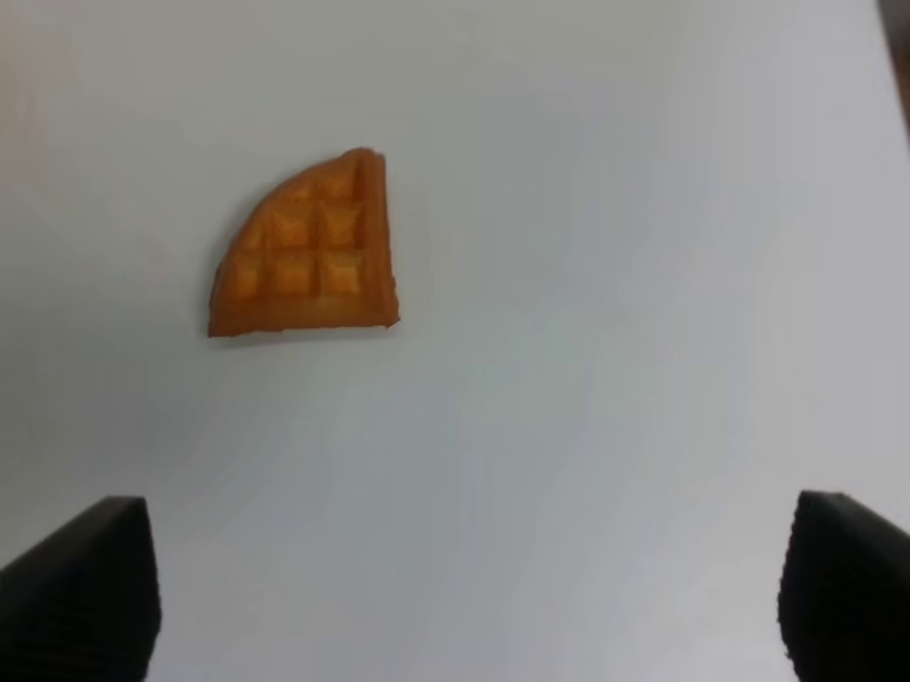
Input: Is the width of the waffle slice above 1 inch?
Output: Yes
